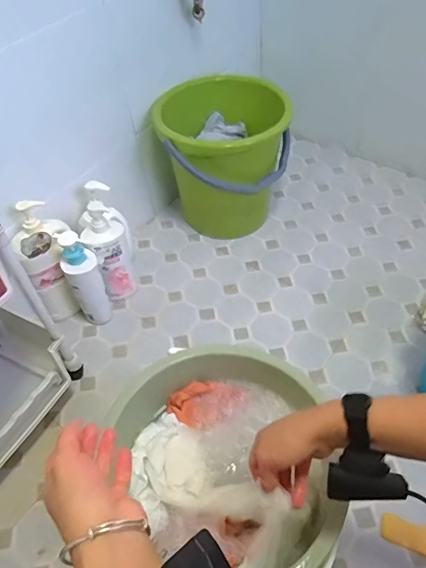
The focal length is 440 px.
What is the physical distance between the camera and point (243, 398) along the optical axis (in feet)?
2.166

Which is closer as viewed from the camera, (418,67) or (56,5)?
(56,5)

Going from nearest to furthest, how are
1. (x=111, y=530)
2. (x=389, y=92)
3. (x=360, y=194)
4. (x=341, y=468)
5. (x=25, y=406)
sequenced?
(x=111, y=530)
(x=341, y=468)
(x=25, y=406)
(x=360, y=194)
(x=389, y=92)

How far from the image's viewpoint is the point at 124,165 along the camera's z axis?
1308 millimetres

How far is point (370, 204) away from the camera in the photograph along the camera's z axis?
4.166 feet

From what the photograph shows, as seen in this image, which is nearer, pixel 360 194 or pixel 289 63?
pixel 360 194

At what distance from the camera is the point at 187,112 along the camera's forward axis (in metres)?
1.155

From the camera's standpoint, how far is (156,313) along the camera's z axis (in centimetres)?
105.8

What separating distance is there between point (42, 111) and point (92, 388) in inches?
28.51

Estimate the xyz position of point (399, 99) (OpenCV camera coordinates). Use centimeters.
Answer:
(69.0, -68.3, 164.2)

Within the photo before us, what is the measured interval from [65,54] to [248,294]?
73.4cm

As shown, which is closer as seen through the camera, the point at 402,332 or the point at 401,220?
the point at 402,332

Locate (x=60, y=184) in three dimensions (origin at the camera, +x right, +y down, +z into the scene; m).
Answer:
(-0.426, -0.276, 1.248)

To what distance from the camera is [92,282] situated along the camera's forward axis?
95.1 cm

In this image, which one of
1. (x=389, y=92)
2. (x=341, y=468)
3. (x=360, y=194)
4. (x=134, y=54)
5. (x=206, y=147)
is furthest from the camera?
(x=389, y=92)

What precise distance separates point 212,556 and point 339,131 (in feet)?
6.542

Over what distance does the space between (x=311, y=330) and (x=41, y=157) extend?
841 millimetres

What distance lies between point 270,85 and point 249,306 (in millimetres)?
553

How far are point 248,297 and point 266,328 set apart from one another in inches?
3.98

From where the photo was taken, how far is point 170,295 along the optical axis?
3.587 ft

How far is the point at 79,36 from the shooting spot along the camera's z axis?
1071mm

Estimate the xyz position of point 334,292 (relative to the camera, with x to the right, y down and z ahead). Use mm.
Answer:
(298, 23, 1073)

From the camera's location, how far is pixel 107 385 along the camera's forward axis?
3.090ft
